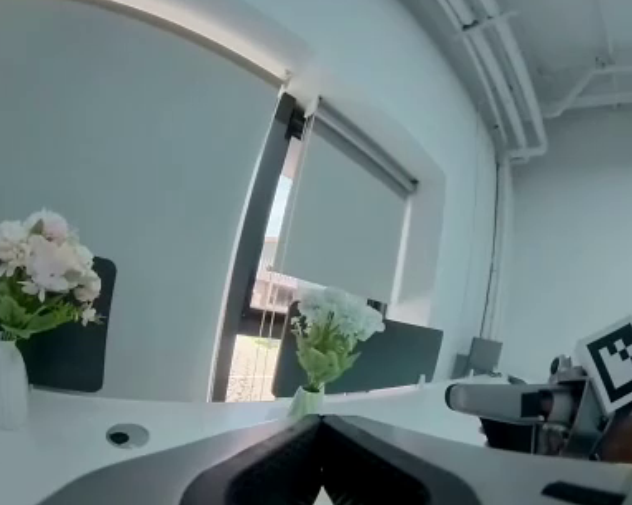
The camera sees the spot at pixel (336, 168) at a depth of 0.966m.
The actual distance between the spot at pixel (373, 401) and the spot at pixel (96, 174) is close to 0.930m.
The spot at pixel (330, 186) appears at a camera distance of 0.940m.
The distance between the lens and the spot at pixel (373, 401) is 0.637m.
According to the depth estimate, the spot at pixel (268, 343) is 0.833m from the camera.
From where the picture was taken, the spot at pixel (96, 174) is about 0.465m away.
